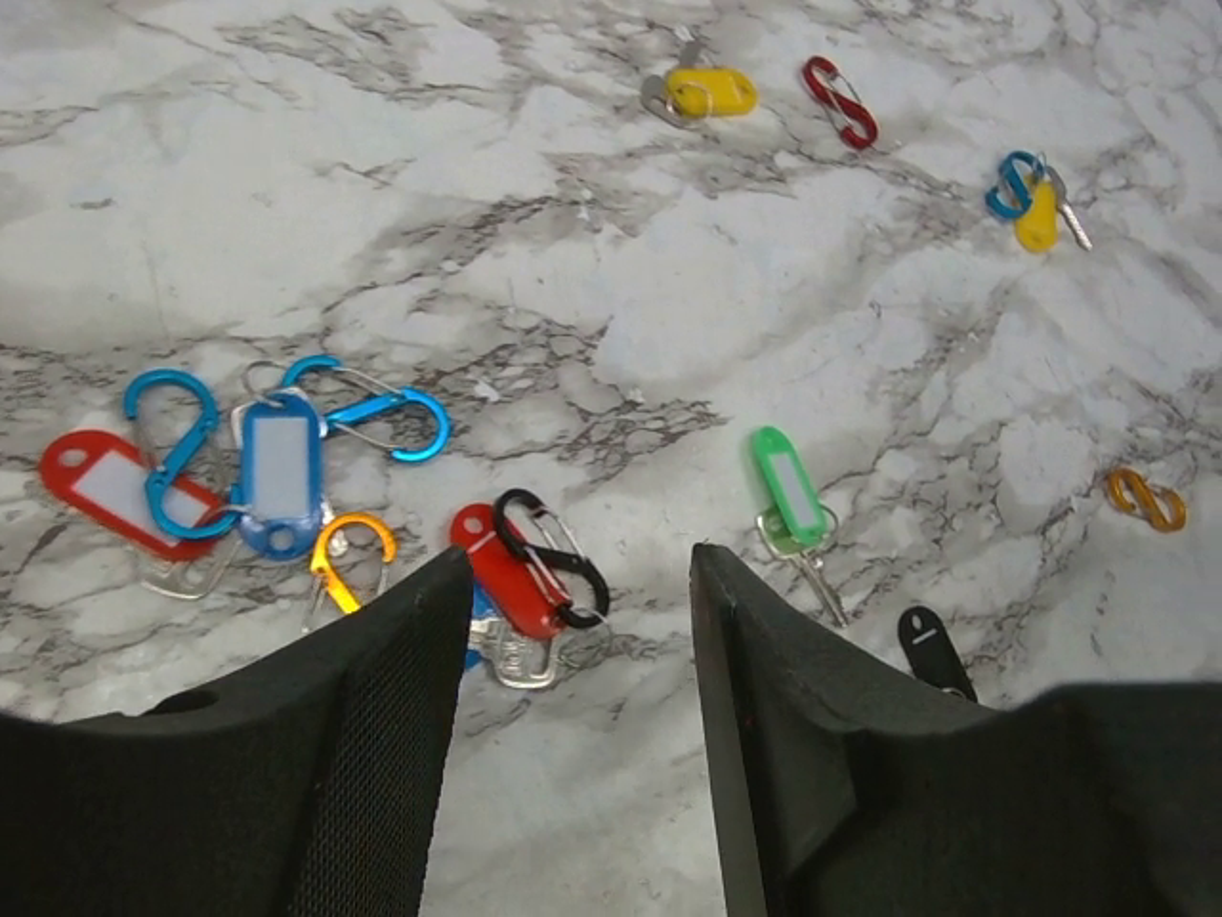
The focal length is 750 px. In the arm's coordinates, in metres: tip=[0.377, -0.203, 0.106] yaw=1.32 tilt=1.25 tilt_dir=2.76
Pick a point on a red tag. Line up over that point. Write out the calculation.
Red tag: at (524, 597)
Spot straight below the gripper: (482, 624)
Offset right in the image ≈ 0.010 m
Offset up in the image ≈ 0.008 m
Image right, in the arm's axes = (cos(yaw), sin(yaw)) = (cos(1.32), sin(1.32)) = (0.248, 0.969)
Image up, in the arm's axes = (-sin(yaw), cos(yaw)) = (-0.969, 0.248)
Move = offset right × image right + offset up × image up = 0.010 × (0.248, 0.969) + 0.008 × (-0.969, 0.248) = (-0.005, 0.012) m
Goal = tip + move = (0.377, -0.203) + (-0.005, 0.012) = (0.372, -0.191) m
Distance to move = √((-0.005)² + 0.012²) = 0.013 m
Lined up before the move (within 0.02 m)? 0.013 < 0.02, so yes
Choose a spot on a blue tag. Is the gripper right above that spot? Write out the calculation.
Blue tag: at (281, 430)
Spot straight below the gripper: (482, 624)
Offset right in the image ≈ -0.064 m
Offset up in the image ≈ 0.051 m
Image right, in the arm's axes = (cos(yaw), sin(yaw)) = (cos(1.32), sin(1.32)) = (0.248, 0.969)
Image up, in the arm's axes = (-sin(yaw), cos(yaw)) = (-0.969, 0.248)
Move = offset right × image right + offset up × image up = -0.064 × (0.248, 0.969) + 0.051 × (-0.969, 0.248) = (-0.065, -0.049) m
Goal = tip + move = (0.377, -0.203) + (-0.065, -0.049) = (0.312, -0.252) m
Distance to move = √((-0.065)² + (-0.049)²) = 0.081 m
Lined up (within 0.02 m)? 0.081 ≥ 0.02, so no
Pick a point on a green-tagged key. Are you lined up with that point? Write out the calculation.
Green-tagged key: at (795, 495)
Spot straight below the gripper: (482, 624)
Offset right in the image ≈ 0.113 m
Offset up in the image ≈ 0.052 m
Image right, in the arm's axes = (cos(yaw), sin(yaw)) = (cos(1.32), sin(1.32)) = (0.248, 0.969)
Image up, in the arm's axes = (-sin(yaw), cos(yaw)) = (-0.969, 0.248)
Move = offset right × image right + offset up × image up = 0.113 × (0.248, 0.969) + 0.052 × (-0.969, 0.248) = (-0.022, 0.122) m
Goal = tip + move = (0.377, -0.203) + (-0.022, 0.122) = (0.355, -0.081) m
Distance to move = √((-0.022)² + 0.122²) = 0.124 m
Lined up (within 0.02 m)? 0.124 ≥ 0.02, so no
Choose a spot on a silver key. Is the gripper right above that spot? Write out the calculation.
Silver key: at (1054, 176)
Spot straight below the gripper: (482, 624)
Offset right in the image ≈ 0.308 m
Offset up in the image ≈ 0.262 m
Image right, in the arm's axes = (cos(yaw), sin(yaw)) = (cos(1.32), sin(1.32)) = (0.248, 0.969)
Image up, in the arm's axes = (-sin(yaw), cos(yaw)) = (-0.969, 0.248)
Move = offset right × image right + offset up × image up = 0.308 × (0.248, 0.969) + 0.262 × (-0.969, 0.248) = (-0.177, 0.363) m
Goal = tip + move = (0.377, -0.203) + (-0.177, 0.363) = (0.200, 0.160) m
Distance to move = √((-0.177)² + 0.363²) = 0.404 m
Lined up (within 0.02 m)? 0.404 ≥ 0.02, so no
